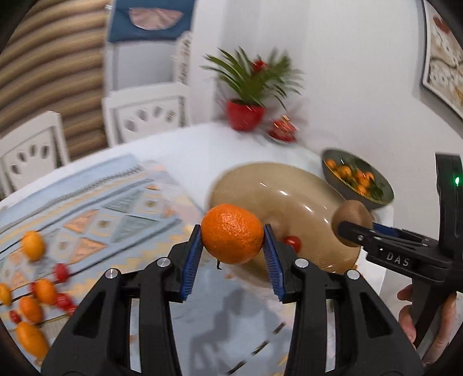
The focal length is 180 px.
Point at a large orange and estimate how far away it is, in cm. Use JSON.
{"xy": [232, 232], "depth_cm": 10.0}
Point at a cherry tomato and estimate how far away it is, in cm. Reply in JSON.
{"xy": [291, 239], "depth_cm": 26.0}
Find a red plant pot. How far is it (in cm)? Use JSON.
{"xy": [245, 118], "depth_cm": 63.1}
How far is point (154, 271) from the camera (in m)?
0.068
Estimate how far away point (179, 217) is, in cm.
30.0
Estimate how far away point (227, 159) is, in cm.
50.7
